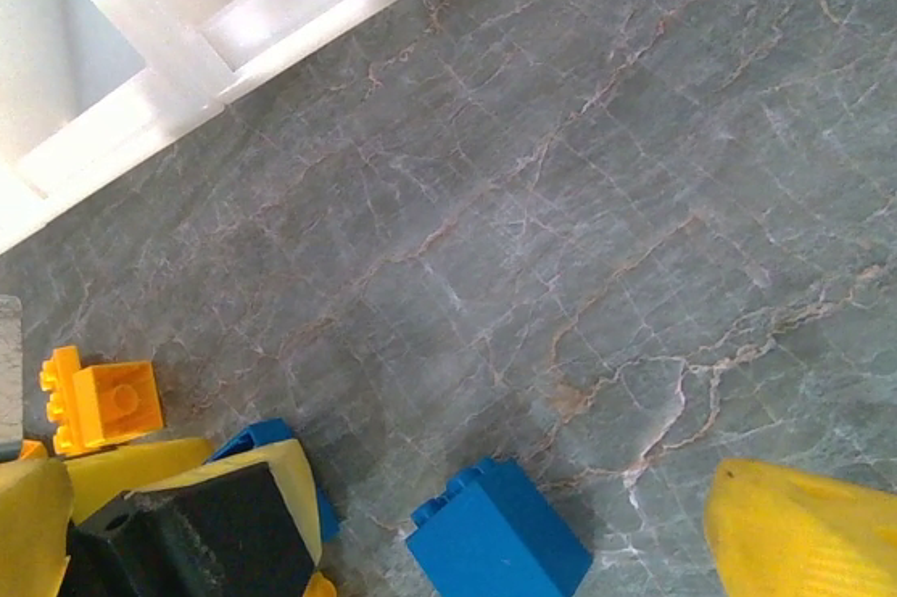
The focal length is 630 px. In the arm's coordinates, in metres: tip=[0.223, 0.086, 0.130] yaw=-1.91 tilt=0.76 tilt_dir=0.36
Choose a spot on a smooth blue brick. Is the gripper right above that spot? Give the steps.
Smooth blue brick: at (495, 549)
Going straight down, the gripper lands at: (590, 401)
Gap right in the picture ~ -0.018 m
Gap up in the picture ~ -0.038 m
Picture right, in the arm's axes = (cos(yaw), sin(yaw)) = (cos(-1.91), sin(-1.91)) = (-0.333, -0.943)
Picture up, in the arm's axes = (-sin(yaw), cos(yaw)) = (0.943, -0.333)
Move = gap right * picture right + gap up * picture up = -0.018 * (-0.333, -0.943) + (-0.038) * (0.943, -0.333) = (-0.030, 0.030) m
Target = tip + move = (0.223, 0.086) + (-0.030, 0.030) = (0.193, 0.116) m
Distance to move = sqrt((-0.030)**2 + 0.030**2) = 0.042 m
Lined up (within 0.02 m)? 0.042 >= 0.02, so no
